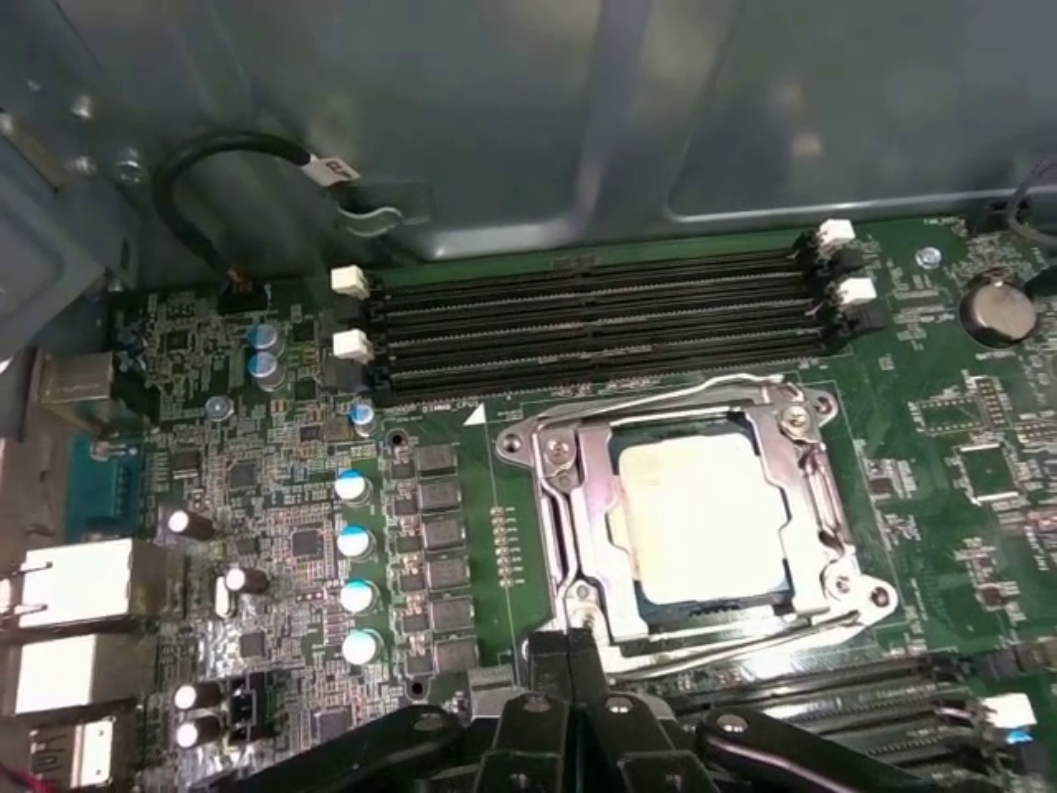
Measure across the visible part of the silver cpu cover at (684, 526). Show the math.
Actual size ~ 8.2 cm
Opposite edges: (547, 551), (838, 499)
Apparent size = sqrt((838 - 547)**2 + (551 - 499)**2) = 296 px
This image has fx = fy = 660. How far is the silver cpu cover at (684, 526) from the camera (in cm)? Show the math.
Distance from the camera = focal length * actual size / apparent size = 660 * 8.2 / 296 = 18.3 cm
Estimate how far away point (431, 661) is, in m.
0.17
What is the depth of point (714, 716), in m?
0.11
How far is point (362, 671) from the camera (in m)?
0.17
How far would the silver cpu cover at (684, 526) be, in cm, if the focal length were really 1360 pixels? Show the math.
Distance from the camera = focal length * actual size / apparent size = 1360 * 8.2 / 296 = 37.7 cm
